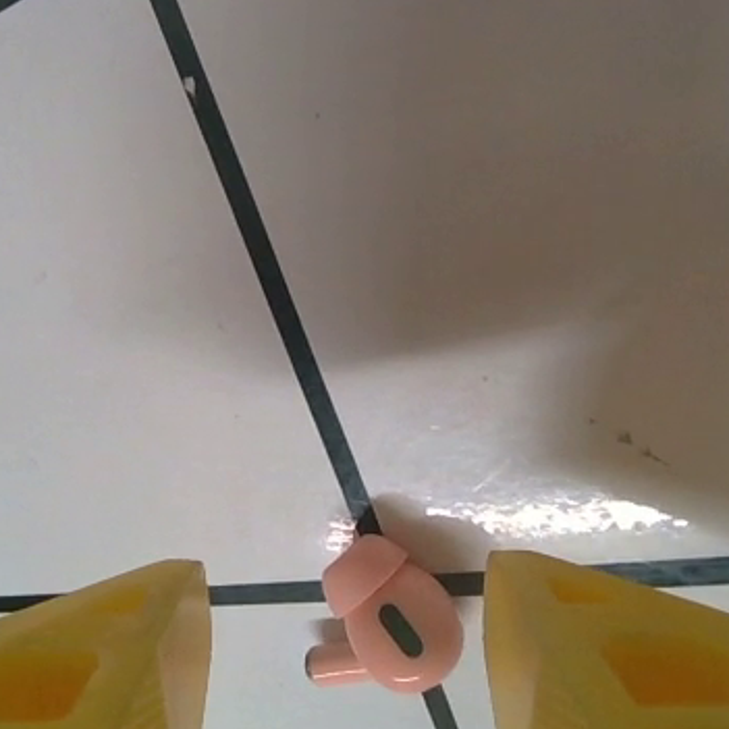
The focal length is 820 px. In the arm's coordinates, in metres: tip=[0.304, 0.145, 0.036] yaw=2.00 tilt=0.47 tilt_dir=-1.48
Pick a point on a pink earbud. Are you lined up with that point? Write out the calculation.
Pink earbud: pixel (401, 622)
Where the gripper would land: (419, 491)
Gap right in the image ≈ 0.001 m
Gap up in the image ≈ -0.016 m
Image right, in the arm's axes = (cos(yaw), sin(yaw)) = (cos(2.00), sin(2.00)) = (-0.416, 0.909)
Image up, in the arm's axes = (-sin(yaw), cos(yaw)) = (-0.909, -0.416)
Move = gap right × image right + gap up × image up = 0.001 × (-0.416, 0.909) + (-0.016) × (-0.909, -0.416) = (0.014, 0.008) m
Goal = tip + move = (0.304, 0.145) + (0.014, 0.008) = (0.318, 0.153) m
Distance to move = √(0.014² + 0.008²) = 0.016 m
Lined up (within 0.02 m)? 0.016 < 0.02, so yes
